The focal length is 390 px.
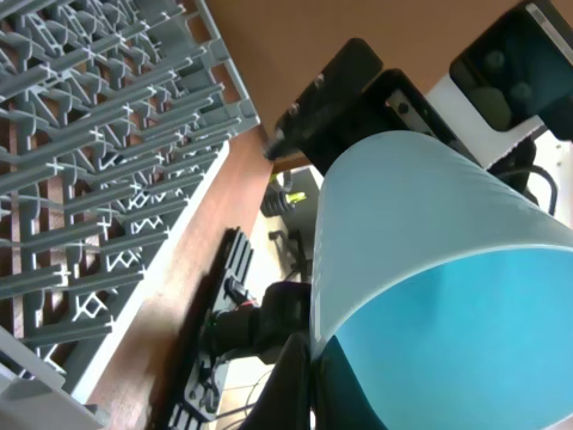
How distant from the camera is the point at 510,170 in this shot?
0.26 m

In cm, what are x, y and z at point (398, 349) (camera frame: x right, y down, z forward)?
(3.9, 4.7, 13.1)

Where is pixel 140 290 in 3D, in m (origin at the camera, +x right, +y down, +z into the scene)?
(-0.150, 0.078, 0.411)

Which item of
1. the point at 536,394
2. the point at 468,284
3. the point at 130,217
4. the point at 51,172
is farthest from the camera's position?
the point at 130,217

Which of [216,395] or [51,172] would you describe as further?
[216,395]

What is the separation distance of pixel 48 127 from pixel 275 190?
8.066 feet

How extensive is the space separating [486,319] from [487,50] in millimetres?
119

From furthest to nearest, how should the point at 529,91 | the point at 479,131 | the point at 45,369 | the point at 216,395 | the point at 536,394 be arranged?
the point at 216,395 > the point at 45,369 > the point at 479,131 > the point at 529,91 > the point at 536,394

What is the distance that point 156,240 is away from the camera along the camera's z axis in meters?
0.45

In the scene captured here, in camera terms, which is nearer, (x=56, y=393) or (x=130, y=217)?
(x=56, y=393)

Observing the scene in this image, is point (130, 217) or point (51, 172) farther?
point (130, 217)

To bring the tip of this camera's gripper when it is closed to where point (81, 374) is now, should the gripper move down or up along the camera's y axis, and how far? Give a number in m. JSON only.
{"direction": "down", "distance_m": 0.098}

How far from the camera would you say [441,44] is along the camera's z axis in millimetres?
763

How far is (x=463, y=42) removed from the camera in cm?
75.2

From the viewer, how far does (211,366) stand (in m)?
0.49

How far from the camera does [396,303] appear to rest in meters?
0.14

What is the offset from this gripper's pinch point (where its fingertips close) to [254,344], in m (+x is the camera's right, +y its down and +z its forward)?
(-0.044, 0.126, 0.386)

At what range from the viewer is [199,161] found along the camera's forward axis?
55.5 cm

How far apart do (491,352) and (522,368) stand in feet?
0.03

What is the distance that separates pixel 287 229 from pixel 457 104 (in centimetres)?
286.8

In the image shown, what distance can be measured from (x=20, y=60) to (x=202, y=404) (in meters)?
0.40

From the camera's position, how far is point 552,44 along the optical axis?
0.15 meters

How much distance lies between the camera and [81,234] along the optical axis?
1.093 ft

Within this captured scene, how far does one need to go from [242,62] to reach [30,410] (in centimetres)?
74.6

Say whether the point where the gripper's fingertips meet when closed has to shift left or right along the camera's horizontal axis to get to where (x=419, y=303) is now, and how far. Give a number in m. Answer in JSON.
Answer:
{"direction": "right", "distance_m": 0.043}

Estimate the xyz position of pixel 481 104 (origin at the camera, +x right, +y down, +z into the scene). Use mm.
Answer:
(94, -53, 180)

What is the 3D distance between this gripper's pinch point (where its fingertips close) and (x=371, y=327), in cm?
4.7
